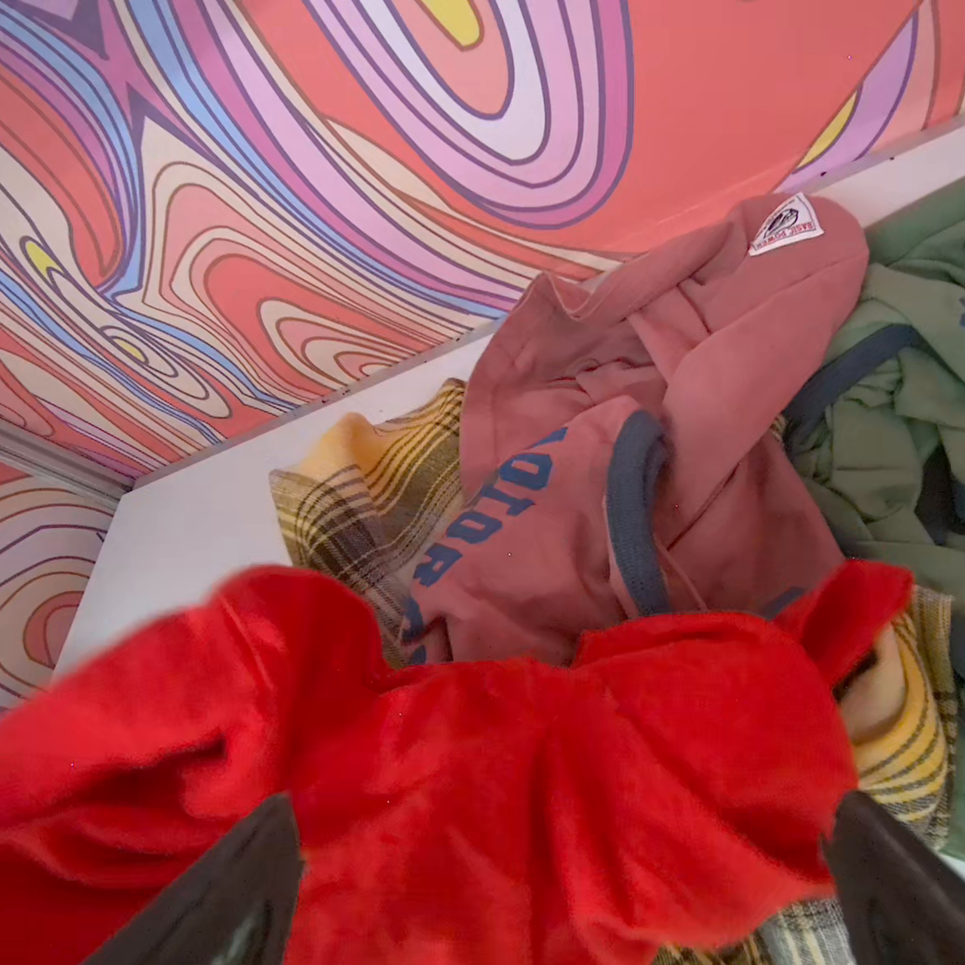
the cloth near (x=635, y=498) lateral offset from jaws - 3.6 cm to the right
the yellow plaid garment near (x=366, y=498) lateral offset from jaws - 8.9 cm to the left
gripper advance to level with the yellow plaid garment near (x=366, y=498) - 18.7 cm
remaining end effector advance to the cloth near (x=635, y=498) - 14.9 cm
